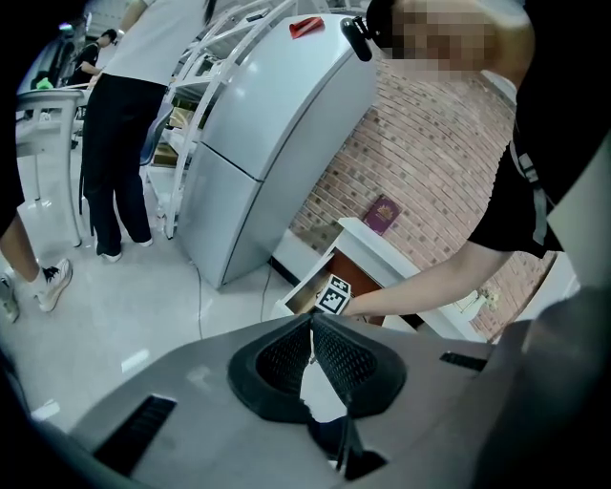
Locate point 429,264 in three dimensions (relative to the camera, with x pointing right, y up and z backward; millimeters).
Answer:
(795, -126, -788)

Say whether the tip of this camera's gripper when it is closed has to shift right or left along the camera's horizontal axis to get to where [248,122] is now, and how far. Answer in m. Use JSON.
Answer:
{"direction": "left", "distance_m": 0.230}

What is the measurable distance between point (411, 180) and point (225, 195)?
3.330 feet

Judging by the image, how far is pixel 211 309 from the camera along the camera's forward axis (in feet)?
2.14

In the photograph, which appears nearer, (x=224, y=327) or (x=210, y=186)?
(x=210, y=186)

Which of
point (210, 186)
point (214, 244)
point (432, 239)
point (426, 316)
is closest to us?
point (426, 316)

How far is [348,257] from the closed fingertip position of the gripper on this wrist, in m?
0.37

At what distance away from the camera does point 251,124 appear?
41.7cm

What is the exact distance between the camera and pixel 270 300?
92.2 cm

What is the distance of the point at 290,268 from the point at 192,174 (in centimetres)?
91.1

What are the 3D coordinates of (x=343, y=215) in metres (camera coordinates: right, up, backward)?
(0.233, 0.201, -0.947)

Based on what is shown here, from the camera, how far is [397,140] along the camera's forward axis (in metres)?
0.71

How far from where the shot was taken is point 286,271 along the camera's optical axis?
1.14m

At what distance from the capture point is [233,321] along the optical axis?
68.2cm

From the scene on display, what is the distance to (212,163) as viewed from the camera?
0.52 metres

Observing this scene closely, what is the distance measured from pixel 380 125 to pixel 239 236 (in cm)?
107.7

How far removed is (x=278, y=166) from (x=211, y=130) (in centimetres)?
40.3

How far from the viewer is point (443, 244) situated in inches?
28.74

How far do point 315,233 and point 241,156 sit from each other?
0.71m

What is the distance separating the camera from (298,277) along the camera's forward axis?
3.692 ft

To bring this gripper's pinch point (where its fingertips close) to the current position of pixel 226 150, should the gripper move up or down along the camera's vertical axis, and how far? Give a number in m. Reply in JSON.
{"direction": "up", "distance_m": 0.437}

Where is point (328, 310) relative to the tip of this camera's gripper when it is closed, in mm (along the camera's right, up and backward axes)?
(43, -111, -231)

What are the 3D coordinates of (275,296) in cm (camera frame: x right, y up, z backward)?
(-23.3, -36.3, -97.0)

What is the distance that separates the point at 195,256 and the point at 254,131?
0.74 meters

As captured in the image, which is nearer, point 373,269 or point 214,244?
point 373,269

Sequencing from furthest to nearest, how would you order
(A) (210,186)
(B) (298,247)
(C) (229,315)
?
(B) (298,247) > (C) (229,315) > (A) (210,186)

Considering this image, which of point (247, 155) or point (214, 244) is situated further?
point (214, 244)
